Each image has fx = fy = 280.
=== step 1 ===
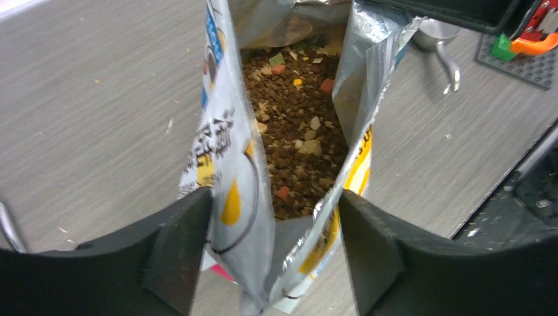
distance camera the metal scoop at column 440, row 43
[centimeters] 46.7 centimetres
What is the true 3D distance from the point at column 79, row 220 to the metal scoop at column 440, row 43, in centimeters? 59.8 centimetres
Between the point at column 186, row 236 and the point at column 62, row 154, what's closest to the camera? The point at column 186, row 236
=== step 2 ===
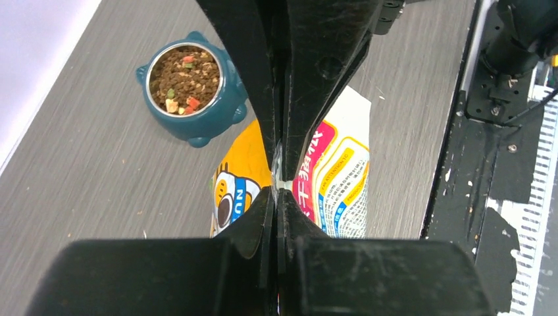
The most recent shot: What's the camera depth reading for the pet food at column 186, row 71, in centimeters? 43.0 centimetres
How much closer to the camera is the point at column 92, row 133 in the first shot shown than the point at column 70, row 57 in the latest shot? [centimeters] 16.9 centimetres
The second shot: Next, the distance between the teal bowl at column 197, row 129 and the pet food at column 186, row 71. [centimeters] 8.9 centimetres
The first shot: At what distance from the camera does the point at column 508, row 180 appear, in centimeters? 41.8 centimetres
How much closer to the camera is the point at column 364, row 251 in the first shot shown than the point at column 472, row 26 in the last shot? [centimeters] 37.7 centimetres
